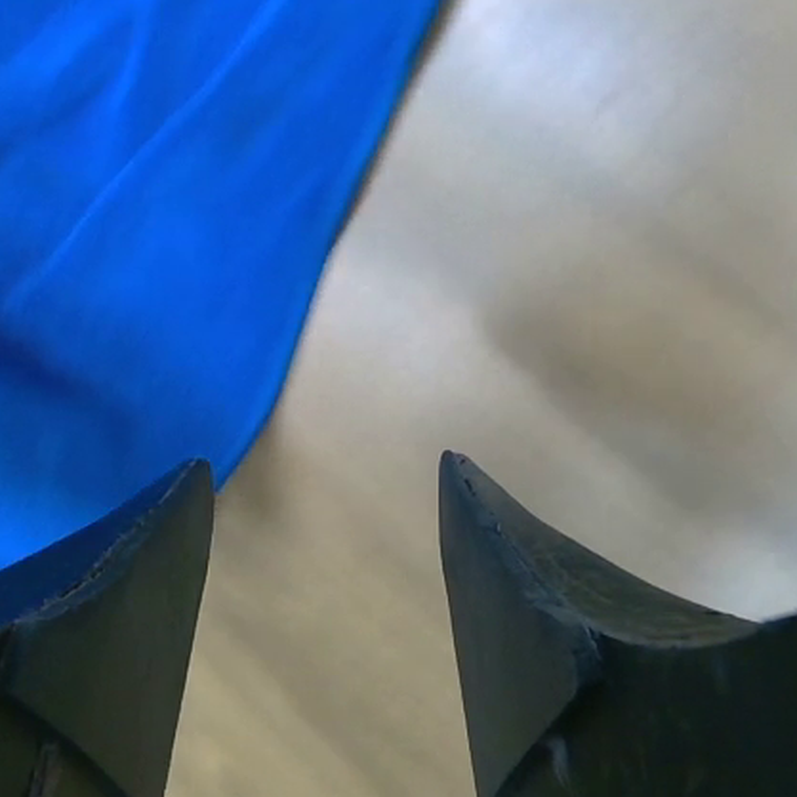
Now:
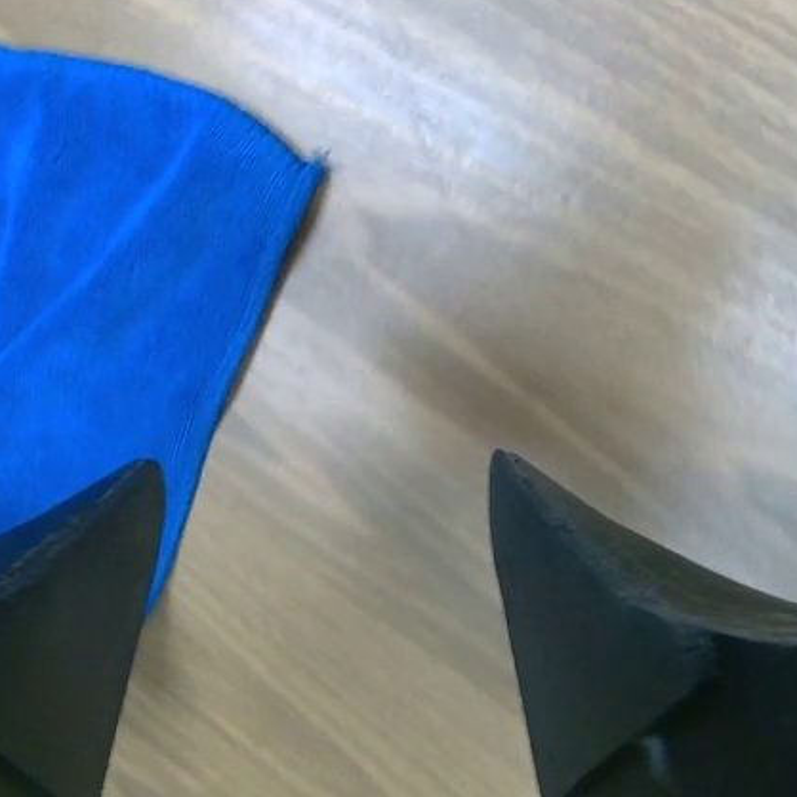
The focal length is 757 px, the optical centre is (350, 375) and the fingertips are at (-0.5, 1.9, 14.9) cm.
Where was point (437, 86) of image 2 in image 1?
out of view
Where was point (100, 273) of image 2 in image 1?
[227, 78]
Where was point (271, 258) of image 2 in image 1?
[401, 56]
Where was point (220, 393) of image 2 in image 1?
[340, 204]
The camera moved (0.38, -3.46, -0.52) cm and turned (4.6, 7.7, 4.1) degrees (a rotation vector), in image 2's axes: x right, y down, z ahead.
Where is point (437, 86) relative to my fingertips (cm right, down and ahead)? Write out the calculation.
In image 1: out of view, so can't triangulate
Estimated depth ≈ 17.9 cm
Right of the camera = (x - centre x) × depth / focal length = (437 - 350) × 17.9 / 757 = 2.1 cm
Down from the camera = (y - centre y) × depth / focal length = (86 - 375) × 17.9 / 757 = -6.8 cm
Offset = (right, down, depth) - fingertips = (2.1, -6.8, 17.9) - (-0.5, 1.9, 14.9) = (2.6, -8.7, 3.0) cm
Would the fingertips close on that exact spot? no
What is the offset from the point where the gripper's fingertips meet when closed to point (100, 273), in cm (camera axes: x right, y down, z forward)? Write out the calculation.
In image 1: (227, 78)
Lens distortion: small
With the camera's turn undone = (227, 78) rotated by (-4.6, -7.7, -4.1) degrees = (105, 151)
Disparity in y = 151 - 273 = -122 px
Pixels from centre = 151 - 375 = -224 px
Depth = (focal length × move down - pixels from centre × move ahead) / disparity = (757 × (-3.46) - (-224) × (-0.52)) / (-122) = (-2619.22 - 116.48) / (-122) = -2735.7 / (-122) = 22.4 cm
Right of the camera = (x - centre x) × depth / focal length = (100 - 350) × 22.4 / 757 = -7.4 cm
Down from the camera = (y - centre y) × depth / focal length = (273 - 375) × 22.4 / 757 = -3.0 cm
Offset = (right, down, depth) - fingertips = (-7.4, -3.0, 22.4) - (-0.5, 1.9, 14.9) = (-6.9, -4.9, 7.5) cm
Would the fingertips close on that exact spot? no
